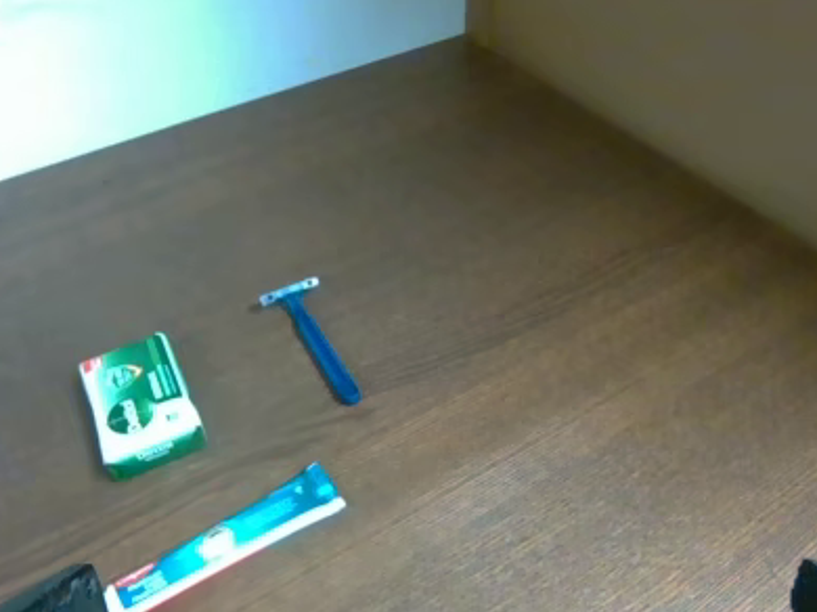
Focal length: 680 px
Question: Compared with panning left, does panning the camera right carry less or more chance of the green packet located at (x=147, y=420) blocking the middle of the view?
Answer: less

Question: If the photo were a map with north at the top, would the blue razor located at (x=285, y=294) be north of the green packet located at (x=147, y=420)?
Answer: yes

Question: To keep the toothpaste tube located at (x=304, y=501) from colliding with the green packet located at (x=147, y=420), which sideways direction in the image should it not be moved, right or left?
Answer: left

